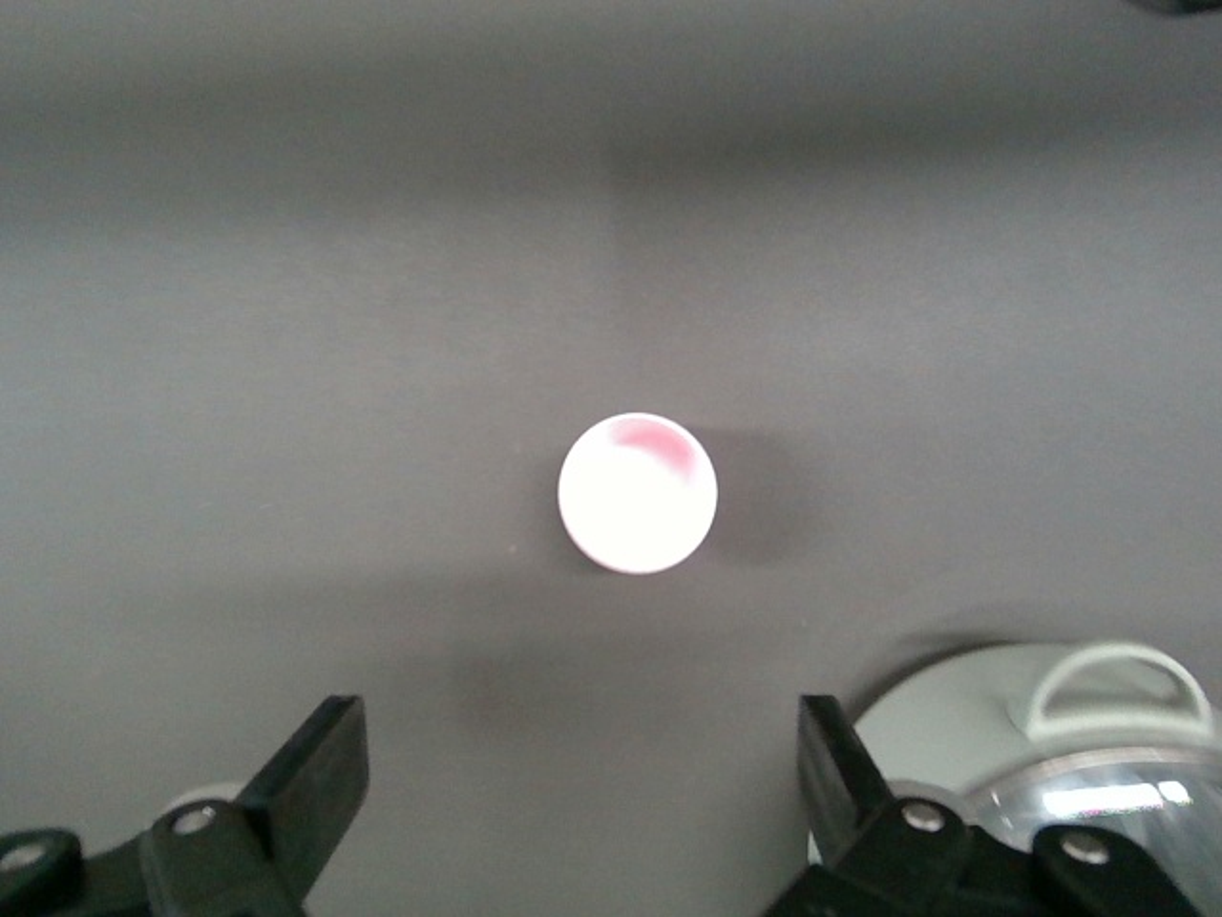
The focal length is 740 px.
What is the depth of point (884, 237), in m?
0.41
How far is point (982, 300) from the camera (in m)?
0.40
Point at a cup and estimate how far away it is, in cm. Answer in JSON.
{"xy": [638, 493], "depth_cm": 41.0}
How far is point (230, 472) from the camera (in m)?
0.46
